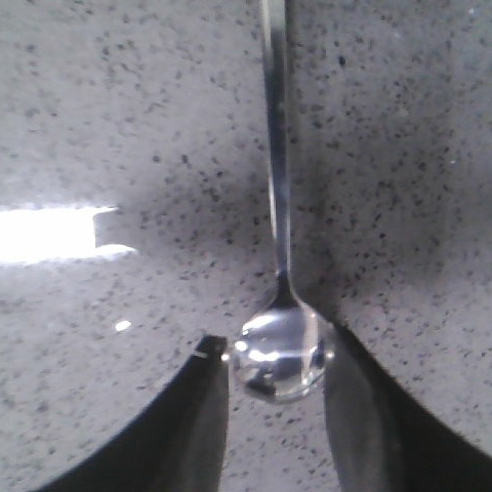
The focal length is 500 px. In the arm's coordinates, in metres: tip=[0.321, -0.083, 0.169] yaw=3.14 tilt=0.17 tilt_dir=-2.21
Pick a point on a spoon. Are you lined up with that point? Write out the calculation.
Spoon: at (279, 347)
Where the gripper would land: (263, 286)
Gap right in the picture ≈ 0.005 m
Gap up in the picture ≈ -0.022 m
Picture right, in the arm's axes = (cos(yaw), sin(yaw)) = (cos(3.14), sin(3.14)) = (-1.000, 0.002)
Picture up, in the arm's axes = (-sin(yaw), cos(yaw)) = (-0.002, -1.000)
Move = gap right × picture right + gap up × picture up = 0.005 × (-1.000, 0.002) + (-0.022) × (-0.002, -1.000) = (-0.005, 0.022) m
Target = tip + move = (0.321, -0.083) + (-0.005, 0.022) = (0.316, -0.061) m
Distance to move = √((-0.005)² + 0.022²) = 0.023 m
Lined up (within 0.02 m)? 0.023 ≥ 0.02, so no
